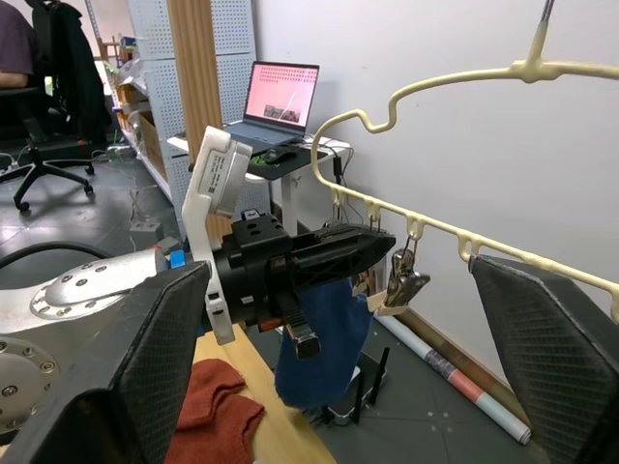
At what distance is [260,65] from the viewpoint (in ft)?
4.269

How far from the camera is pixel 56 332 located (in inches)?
6.89

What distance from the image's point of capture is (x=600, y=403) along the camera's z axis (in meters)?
0.061

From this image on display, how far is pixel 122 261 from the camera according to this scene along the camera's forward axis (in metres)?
0.210

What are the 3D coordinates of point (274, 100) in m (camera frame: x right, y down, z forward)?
(-0.120, -0.439, 1.277)

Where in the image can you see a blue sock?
(323, 333)

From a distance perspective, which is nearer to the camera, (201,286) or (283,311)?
(201,286)

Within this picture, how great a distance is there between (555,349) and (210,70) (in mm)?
399

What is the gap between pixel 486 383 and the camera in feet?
3.549

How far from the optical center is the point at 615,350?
0.203 ft

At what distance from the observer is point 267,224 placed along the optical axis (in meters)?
0.223

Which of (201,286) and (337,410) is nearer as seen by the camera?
(201,286)

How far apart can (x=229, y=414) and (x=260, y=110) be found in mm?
1133

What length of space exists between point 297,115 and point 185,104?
0.860 meters

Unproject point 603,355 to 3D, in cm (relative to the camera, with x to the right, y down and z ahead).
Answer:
(4.8, 2.1, 6.1)

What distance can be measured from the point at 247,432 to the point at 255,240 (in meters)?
0.240

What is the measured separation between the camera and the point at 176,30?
366 millimetres

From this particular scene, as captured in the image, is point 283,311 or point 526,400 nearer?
point 526,400
